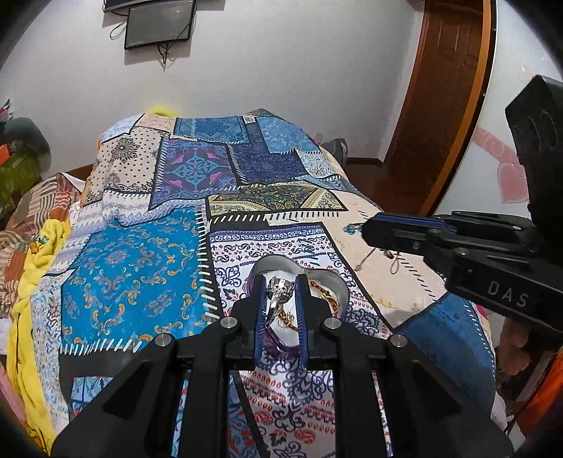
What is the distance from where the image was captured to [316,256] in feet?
0.92

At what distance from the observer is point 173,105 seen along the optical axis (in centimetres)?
106.7

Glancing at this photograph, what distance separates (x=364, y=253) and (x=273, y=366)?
207 mm

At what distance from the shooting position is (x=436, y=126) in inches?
52.04

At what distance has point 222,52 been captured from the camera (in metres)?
0.96

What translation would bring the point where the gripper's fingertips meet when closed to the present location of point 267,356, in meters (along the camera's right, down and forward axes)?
(-0.013, 0.082, 0.040)

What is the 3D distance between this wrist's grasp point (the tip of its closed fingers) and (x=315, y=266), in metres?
0.14

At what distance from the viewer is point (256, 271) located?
0.674 ft

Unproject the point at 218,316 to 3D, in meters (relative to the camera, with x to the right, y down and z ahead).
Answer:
(-0.062, 0.087, 0.191)

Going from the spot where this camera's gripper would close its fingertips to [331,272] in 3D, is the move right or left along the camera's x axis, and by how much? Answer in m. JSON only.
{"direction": "right", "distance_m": 0.052}

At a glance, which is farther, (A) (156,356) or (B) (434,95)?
(B) (434,95)

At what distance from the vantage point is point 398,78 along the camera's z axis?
147.4cm

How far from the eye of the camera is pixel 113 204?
339mm

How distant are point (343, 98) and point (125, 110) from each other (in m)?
1.60

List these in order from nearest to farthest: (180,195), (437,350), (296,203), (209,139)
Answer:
(437,350)
(296,203)
(180,195)
(209,139)

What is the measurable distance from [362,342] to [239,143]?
0.68 metres

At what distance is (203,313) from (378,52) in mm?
2070

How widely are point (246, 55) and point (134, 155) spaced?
1079mm

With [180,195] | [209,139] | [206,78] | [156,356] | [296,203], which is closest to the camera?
[156,356]

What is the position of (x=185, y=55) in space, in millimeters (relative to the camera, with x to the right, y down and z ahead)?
(-570, -1010, 880)

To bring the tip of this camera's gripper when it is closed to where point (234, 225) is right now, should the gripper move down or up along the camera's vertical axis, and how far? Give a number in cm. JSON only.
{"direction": "up", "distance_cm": 3.6}

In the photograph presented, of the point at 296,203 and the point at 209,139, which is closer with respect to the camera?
the point at 296,203

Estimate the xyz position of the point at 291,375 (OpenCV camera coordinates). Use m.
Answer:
(0.008, 0.129, 0.156)

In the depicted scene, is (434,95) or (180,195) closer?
(180,195)

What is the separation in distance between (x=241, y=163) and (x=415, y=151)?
5.673 ft

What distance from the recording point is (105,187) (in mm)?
353

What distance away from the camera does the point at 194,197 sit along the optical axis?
0.40m
